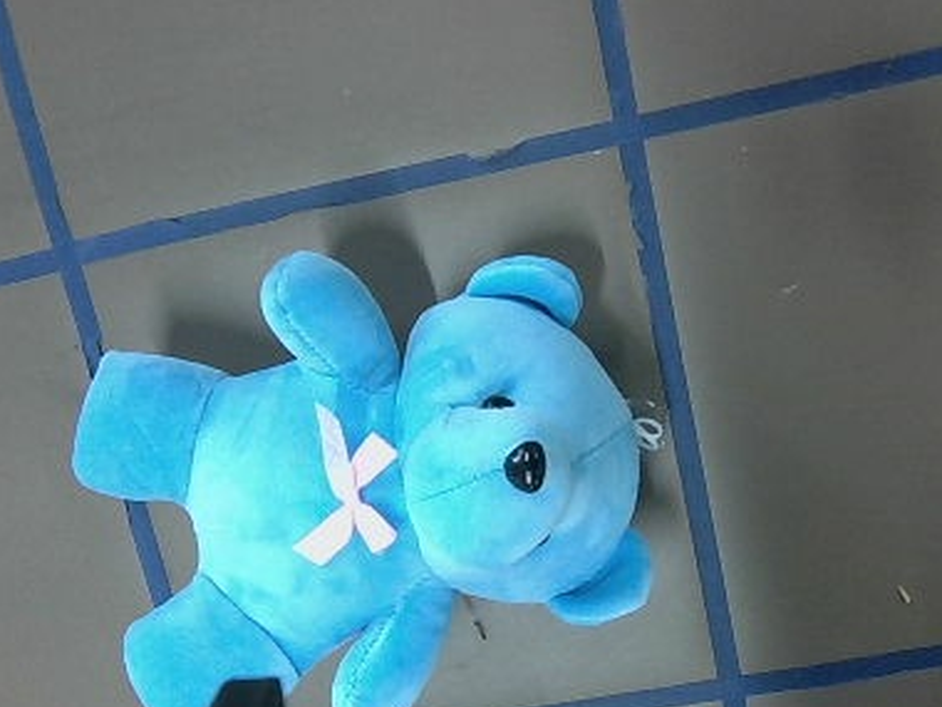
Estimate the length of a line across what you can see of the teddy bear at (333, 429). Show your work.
Real size ≈ 15.4 cm
Opposite edges: (263, 281), (439, 650)
Size in pixels = √((439 − 263)² + (650 − 281)²) = 409 px
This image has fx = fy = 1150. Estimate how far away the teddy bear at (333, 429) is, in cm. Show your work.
Depth = focal length × real size / size in pixels = 1150 × 15.4 / 409 = 43.3 cm
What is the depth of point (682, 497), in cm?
46.6
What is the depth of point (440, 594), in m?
0.444
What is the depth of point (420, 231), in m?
0.460
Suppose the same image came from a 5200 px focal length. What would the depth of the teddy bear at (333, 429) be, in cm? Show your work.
Depth = focal length × real size / size in pixels = 5200 × 15.4 / 409 = 195.8 cm
